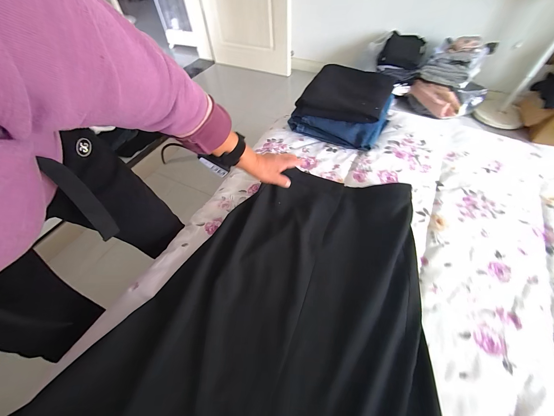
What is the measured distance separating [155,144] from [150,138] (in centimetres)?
4.3

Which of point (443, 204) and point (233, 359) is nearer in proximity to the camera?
point (233, 359)

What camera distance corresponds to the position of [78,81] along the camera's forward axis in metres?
0.179

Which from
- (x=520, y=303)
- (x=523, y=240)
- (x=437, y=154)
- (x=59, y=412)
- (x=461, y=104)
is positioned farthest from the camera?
(x=461, y=104)

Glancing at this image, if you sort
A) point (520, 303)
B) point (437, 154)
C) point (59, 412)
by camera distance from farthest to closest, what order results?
point (437, 154), point (520, 303), point (59, 412)

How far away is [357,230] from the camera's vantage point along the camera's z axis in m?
0.546

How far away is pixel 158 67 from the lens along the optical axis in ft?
0.874

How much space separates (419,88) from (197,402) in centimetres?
199.1

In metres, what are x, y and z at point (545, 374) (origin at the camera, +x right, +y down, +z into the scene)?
(0.444, 0.275, 0.395)

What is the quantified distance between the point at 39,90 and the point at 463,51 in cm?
193.9

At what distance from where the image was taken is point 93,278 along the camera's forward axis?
1048 mm

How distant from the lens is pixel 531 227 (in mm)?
568

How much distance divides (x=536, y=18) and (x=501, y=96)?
421 millimetres

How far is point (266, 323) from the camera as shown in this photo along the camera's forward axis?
48.5cm

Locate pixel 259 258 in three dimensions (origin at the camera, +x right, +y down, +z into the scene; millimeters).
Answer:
(-41, 116, 547)

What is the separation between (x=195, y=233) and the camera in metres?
0.591

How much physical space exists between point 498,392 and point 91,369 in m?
0.678

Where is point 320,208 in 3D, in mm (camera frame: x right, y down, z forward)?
(111, 3, 602)

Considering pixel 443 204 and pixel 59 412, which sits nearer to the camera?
pixel 59 412

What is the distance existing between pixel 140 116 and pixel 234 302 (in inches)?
15.24

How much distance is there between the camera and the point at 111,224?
17.61 inches

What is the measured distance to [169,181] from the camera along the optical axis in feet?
4.549
